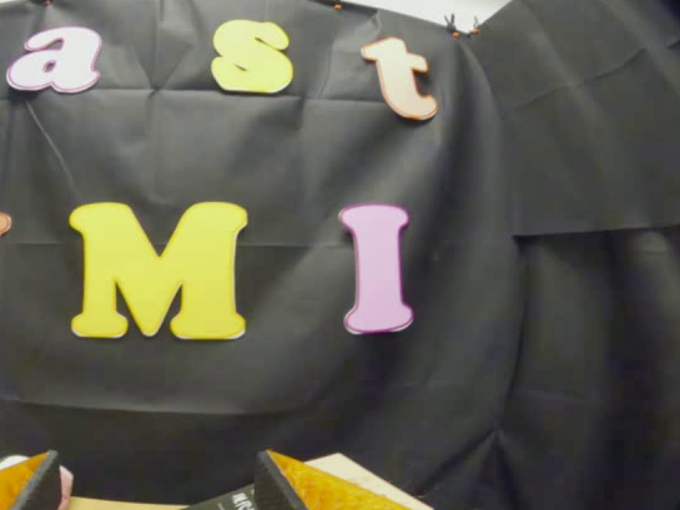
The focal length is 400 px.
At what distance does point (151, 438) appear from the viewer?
0.67 m

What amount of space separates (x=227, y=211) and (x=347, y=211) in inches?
10.09

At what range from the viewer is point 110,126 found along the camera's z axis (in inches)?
27.50

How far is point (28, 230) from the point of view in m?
0.63

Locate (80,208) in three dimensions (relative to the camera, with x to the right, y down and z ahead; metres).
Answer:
(-0.500, -0.114, 0.667)

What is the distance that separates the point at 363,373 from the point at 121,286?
56.1 centimetres

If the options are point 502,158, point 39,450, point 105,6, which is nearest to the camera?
point 39,450

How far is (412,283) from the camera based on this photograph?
91.7cm

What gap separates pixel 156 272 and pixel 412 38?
1014mm

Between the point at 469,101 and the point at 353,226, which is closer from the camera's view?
the point at 353,226

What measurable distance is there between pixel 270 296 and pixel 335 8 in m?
0.92

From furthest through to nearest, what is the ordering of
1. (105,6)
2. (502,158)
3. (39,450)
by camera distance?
(502,158), (105,6), (39,450)

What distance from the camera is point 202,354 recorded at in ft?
2.42

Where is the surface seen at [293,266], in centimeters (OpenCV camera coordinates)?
(-9.5, 2.6, 82.4)

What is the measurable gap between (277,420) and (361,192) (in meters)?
0.59

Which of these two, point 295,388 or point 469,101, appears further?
point 469,101

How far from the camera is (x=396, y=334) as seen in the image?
898 millimetres

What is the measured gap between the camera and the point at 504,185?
1.01 metres

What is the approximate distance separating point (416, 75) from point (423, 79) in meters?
0.02

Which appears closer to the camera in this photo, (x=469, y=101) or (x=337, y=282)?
(x=337, y=282)

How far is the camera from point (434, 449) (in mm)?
920

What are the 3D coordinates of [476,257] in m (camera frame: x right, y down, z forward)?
(0.352, 0.002, 0.975)

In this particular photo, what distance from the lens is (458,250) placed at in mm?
968
